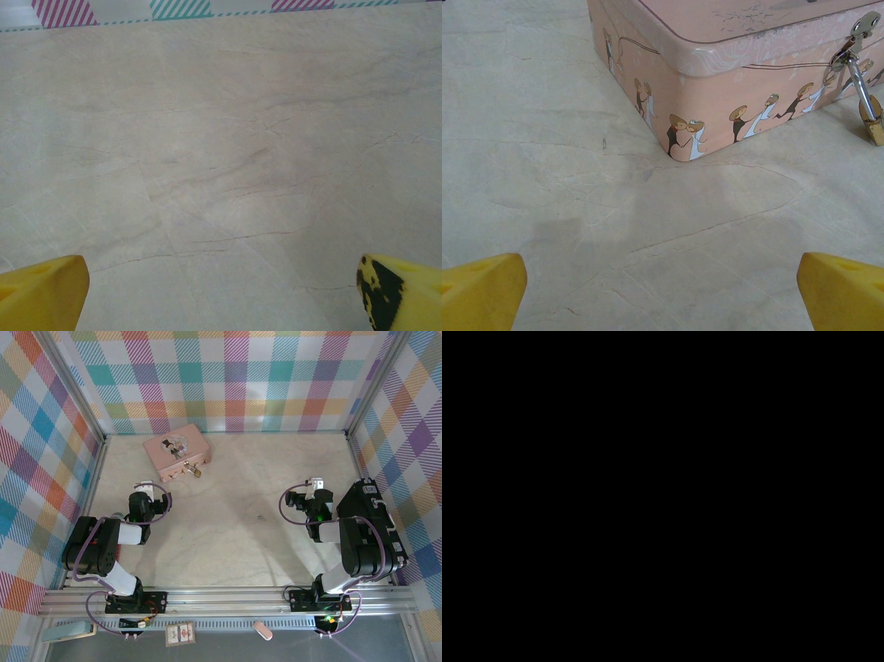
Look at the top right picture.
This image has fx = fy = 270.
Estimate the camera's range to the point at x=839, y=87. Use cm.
21.3 cm
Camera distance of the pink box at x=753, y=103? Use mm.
170 mm
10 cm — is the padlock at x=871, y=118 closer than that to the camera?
no
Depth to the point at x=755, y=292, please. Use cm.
13.8 cm
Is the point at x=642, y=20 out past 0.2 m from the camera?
no
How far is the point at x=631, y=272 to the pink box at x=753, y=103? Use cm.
12.4 cm
